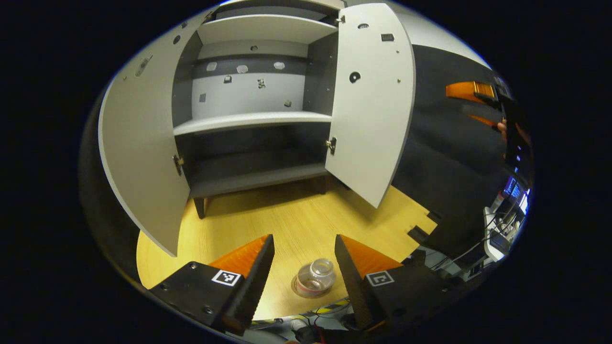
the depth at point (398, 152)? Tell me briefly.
Estimated at 23.7 centimeters.
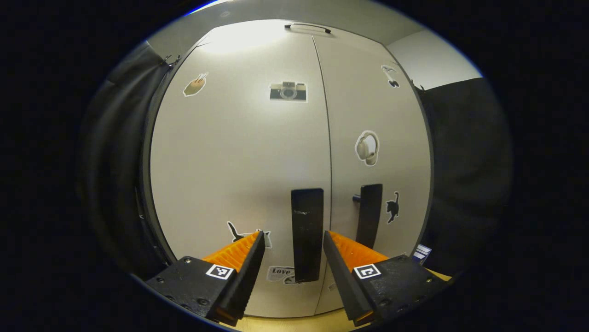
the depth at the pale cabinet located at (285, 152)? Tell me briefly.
Estimated at 14.1 centimeters.
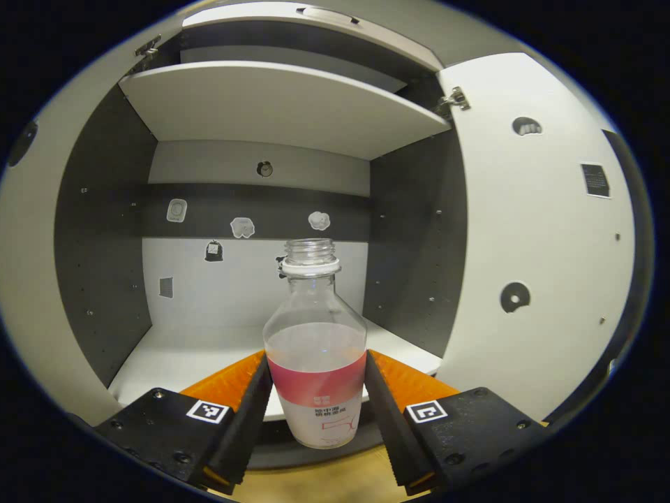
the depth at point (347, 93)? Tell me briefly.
Estimated at 22.5 centimeters.
